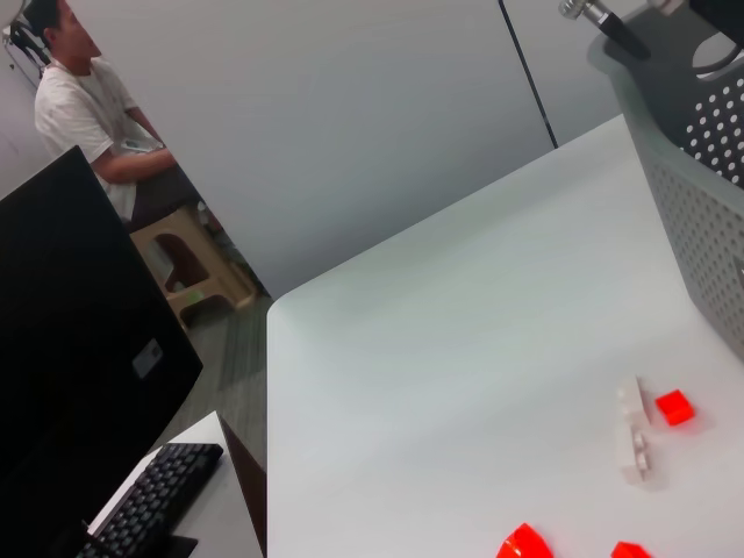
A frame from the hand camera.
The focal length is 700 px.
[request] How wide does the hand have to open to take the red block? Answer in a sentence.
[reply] It measures about 1.7 centimeters.
